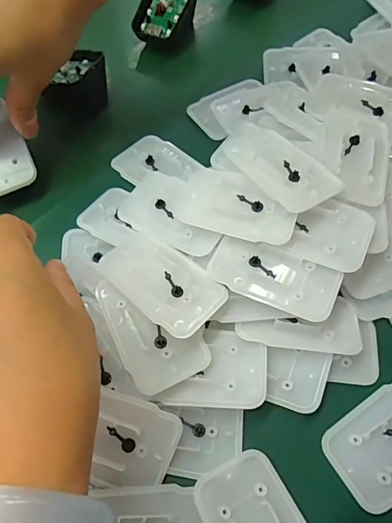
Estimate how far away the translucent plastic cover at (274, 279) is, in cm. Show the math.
Edge pixels: (211, 257), (333, 305)
True span ~ 7.2 cm
Span in pixels = sqrt((333 - 211)**2 + (305 - 257)**2) = 131 px
Focal length ~ 430 px
Distance from the camera = focal length * true span / span in pixels = 430 * 7.2 / 131 = 23.6 cm
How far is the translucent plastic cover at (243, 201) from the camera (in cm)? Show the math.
Edge pixels: (183, 190), (295, 224)
True span ~ 6.9 cm
Span in pixels = sqrt((295 - 183)**2 + (224 - 190)**2) = 117 px
Distance from the camera = focal length * true span / span in pixels = 430 * 6.9 / 117 = 25.4 cm
